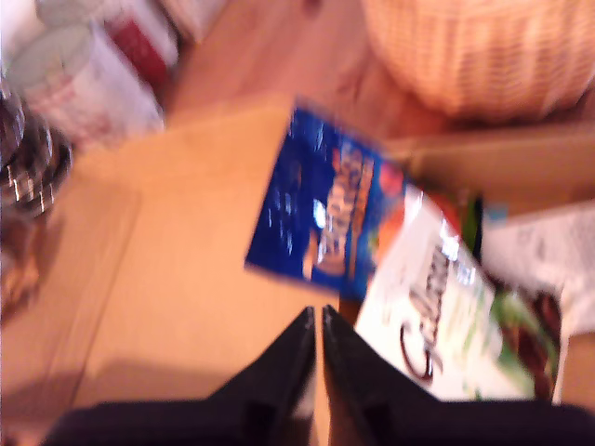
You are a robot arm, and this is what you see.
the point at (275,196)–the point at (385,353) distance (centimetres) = 10.2
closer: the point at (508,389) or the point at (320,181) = point at (508,389)
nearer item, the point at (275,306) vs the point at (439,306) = point at (439,306)
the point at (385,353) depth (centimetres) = 20.4
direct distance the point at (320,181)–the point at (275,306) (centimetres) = 12.5
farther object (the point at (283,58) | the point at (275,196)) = point at (283,58)
